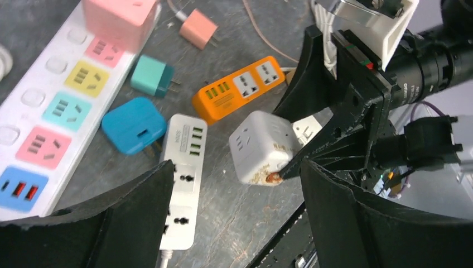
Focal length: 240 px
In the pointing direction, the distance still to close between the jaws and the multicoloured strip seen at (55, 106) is 3.9 inches.
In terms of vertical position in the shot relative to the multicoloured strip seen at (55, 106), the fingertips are further down.
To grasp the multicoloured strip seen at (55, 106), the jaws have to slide left.
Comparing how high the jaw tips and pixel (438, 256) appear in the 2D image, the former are higher.
